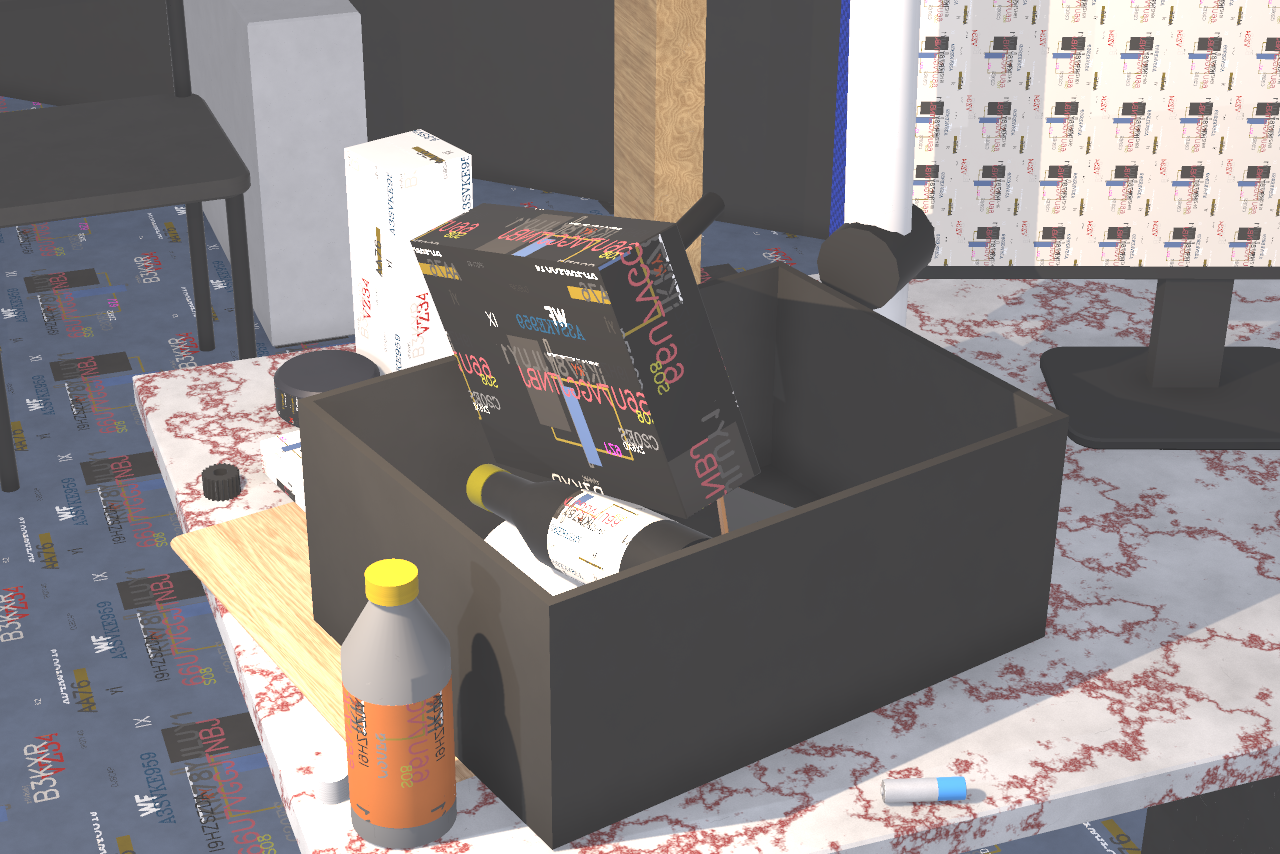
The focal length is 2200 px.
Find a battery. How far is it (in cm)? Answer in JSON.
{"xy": [923, 789], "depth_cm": 133.0}
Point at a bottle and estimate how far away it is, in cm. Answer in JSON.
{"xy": [398, 714], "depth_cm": 124.7}
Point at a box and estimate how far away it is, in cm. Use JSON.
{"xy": [381, 230], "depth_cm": 173.2}
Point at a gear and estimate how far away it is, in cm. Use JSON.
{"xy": [221, 482], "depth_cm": 164.5}
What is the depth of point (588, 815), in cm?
129.8
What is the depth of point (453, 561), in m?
1.30
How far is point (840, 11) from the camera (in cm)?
402.6
